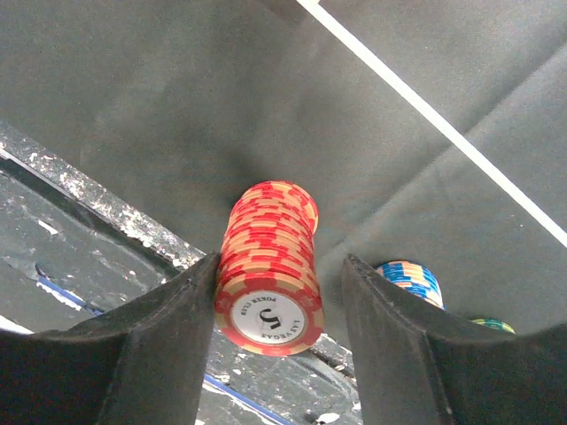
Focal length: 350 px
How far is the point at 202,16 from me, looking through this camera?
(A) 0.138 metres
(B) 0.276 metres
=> A
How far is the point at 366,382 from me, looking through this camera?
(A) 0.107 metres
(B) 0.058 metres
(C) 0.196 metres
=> A
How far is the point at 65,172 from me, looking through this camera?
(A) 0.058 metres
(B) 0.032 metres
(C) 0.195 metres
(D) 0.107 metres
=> C
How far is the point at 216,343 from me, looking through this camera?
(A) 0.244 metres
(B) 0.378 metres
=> A
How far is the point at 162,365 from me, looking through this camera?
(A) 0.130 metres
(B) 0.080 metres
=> B
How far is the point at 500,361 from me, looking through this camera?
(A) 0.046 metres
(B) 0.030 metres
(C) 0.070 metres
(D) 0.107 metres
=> A
